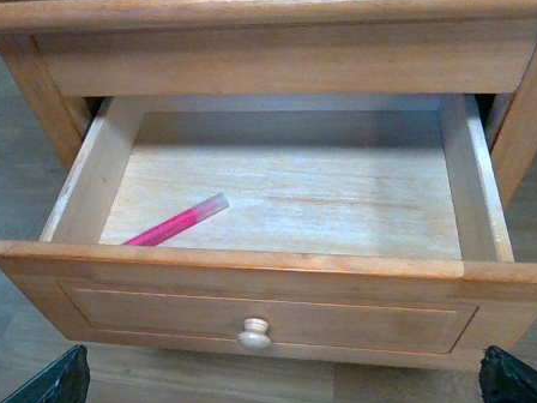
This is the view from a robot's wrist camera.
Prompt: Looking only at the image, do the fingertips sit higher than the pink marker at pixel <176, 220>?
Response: no

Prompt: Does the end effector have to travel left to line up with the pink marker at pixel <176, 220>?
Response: yes

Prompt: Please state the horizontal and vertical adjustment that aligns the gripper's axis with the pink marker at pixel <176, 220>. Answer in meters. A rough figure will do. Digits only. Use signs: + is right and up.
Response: -0.06, -0.13

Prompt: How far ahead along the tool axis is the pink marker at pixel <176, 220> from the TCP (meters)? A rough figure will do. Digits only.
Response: 0.33

